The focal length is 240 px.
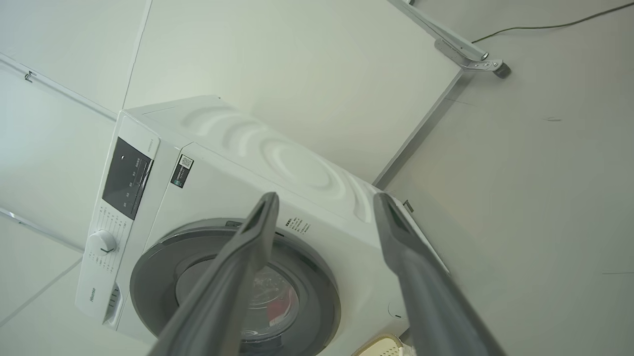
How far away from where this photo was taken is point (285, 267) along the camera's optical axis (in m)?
0.548

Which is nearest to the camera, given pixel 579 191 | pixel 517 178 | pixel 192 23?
pixel 579 191

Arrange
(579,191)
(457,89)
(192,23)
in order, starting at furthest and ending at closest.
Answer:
(457,89), (192,23), (579,191)

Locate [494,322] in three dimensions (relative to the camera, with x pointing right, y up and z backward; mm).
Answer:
(376, -268, -502)

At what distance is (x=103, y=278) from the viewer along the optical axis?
0.572 meters

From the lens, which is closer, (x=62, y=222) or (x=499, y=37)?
(x=499, y=37)

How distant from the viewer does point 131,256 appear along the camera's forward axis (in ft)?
1.766

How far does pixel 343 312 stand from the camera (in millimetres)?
621

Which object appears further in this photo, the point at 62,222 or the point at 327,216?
the point at 62,222

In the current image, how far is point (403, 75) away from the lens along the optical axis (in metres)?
0.955

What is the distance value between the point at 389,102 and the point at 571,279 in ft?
2.646

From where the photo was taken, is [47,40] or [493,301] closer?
[493,301]

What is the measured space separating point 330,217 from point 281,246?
4.91 inches

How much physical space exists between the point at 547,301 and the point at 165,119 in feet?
2.683

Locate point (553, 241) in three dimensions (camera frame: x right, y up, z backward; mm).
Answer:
(483, -93, -478)

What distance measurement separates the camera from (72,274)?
4.055ft

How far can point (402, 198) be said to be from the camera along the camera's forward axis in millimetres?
1045

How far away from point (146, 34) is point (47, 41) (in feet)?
1.325

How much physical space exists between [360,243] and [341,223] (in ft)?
0.199

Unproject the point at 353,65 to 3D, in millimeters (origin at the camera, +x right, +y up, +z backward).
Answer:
(141, 494, -921)

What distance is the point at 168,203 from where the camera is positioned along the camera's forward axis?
479mm

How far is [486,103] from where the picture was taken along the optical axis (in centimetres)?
86.3

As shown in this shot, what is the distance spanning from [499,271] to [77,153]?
161.6cm
